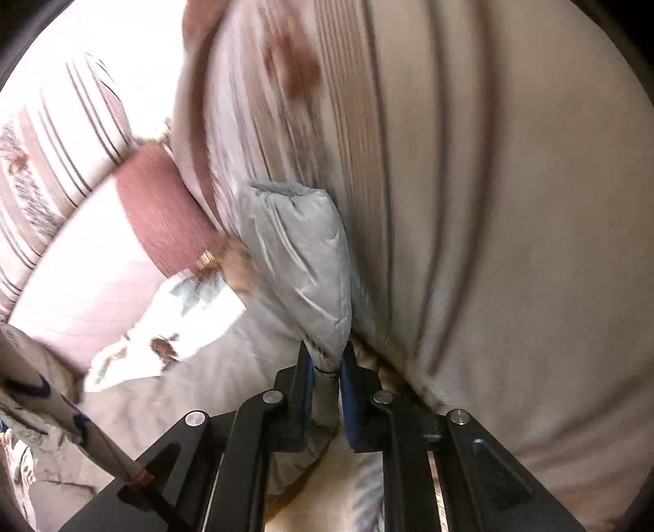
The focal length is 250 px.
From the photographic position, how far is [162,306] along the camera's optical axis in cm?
34.2

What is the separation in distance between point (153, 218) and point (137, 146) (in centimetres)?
15.6

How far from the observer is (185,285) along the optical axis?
352 mm

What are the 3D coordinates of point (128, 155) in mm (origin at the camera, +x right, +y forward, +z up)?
(-333, 291, 217)

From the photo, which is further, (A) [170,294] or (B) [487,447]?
(A) [170,294]

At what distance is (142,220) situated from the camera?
297mm

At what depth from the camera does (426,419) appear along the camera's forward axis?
0.069 metres

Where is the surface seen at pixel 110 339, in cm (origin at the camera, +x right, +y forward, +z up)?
(-35.9, 30.2, -9.6)

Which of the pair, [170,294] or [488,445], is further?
[170,294]

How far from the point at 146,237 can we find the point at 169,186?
8.8cm

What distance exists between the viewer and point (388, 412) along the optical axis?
6.9cm

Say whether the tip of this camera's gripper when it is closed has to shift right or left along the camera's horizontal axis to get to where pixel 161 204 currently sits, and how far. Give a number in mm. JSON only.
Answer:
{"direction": "left", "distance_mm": 246}

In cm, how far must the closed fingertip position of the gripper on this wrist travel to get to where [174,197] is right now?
34.2

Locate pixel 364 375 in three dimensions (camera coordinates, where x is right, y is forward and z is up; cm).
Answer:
(1.6, 9.3, -3.6)

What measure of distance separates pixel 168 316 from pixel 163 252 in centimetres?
10.2

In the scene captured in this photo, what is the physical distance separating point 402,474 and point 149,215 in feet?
1.337

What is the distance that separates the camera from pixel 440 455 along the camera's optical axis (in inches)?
2.40

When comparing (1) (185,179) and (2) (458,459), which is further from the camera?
(1) (185,179)

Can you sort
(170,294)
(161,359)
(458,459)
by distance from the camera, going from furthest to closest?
1. (170,294)
2. (161,359)
3. (458,459)

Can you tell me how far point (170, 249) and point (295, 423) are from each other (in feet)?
1.139

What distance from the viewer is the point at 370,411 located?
0.246 feet

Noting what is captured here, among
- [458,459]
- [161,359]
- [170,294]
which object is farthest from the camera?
[170,294]

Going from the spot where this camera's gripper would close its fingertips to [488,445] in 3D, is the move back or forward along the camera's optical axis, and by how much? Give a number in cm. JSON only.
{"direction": "back", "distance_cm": 7.9}

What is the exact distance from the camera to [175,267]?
33.4cm

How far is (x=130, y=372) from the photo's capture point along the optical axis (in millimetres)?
297

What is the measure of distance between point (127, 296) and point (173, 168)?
8.58 inches

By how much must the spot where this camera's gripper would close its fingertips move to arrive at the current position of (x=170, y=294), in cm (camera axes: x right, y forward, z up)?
(-24.1, 21.3, 1.8)
